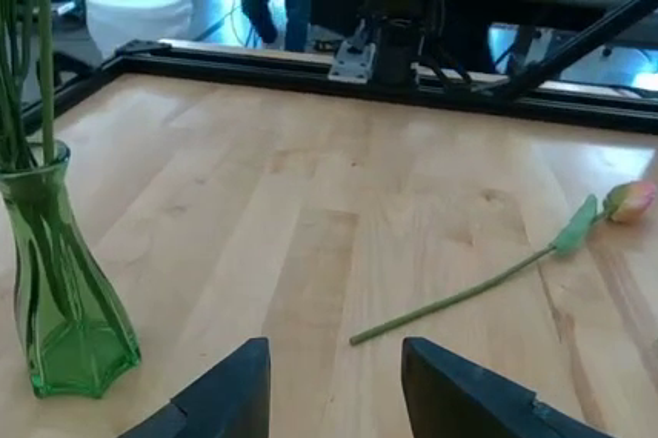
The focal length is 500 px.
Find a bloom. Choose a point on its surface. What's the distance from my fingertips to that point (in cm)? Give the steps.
Where the fingertips would meet: pixel (335, 369), depth ≈ 11.0 cm
Bloom: pixel (629, 199), depth ≈ 42.8 cm
Forward = object depth − fingertip depth = 42.8 − 11.0 = 31.8 cm
Right of the fingertips ≈ 28.5 cm
Down from the fingertips ≈ -9.1 cm
Distance = √(forward² + right² + down²) = √(31.8² + 28.5² + (-9.1)²) = 43.7 cm
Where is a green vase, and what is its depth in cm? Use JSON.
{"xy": [79, 343], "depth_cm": 25.7}
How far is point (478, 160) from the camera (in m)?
0.53
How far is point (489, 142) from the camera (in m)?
0.56
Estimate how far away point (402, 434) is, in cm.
25.6
